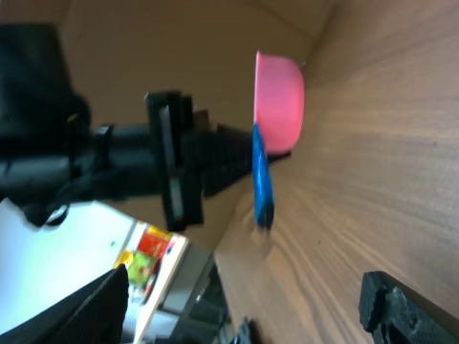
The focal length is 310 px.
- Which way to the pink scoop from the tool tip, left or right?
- right
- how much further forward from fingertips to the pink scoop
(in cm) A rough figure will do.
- 14 centimeters
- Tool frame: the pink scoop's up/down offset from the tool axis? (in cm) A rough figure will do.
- 4 centimeters up
